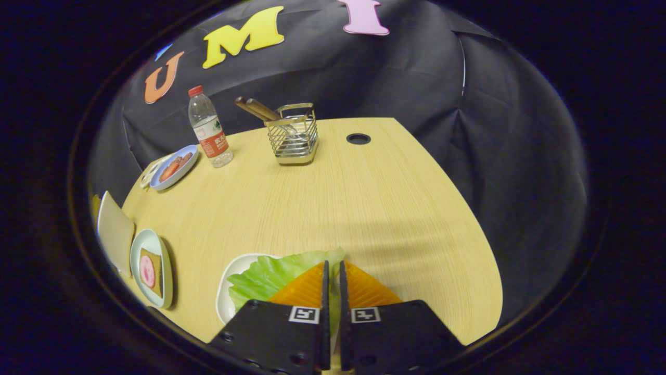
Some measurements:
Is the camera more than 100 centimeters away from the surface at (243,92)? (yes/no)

no

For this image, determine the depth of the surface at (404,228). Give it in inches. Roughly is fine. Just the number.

8

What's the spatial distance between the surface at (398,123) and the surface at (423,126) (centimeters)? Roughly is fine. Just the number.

25

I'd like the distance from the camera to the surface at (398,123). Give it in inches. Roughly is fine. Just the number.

18

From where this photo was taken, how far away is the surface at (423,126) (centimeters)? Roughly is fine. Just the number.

60

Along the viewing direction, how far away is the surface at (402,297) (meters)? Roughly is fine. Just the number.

0.13

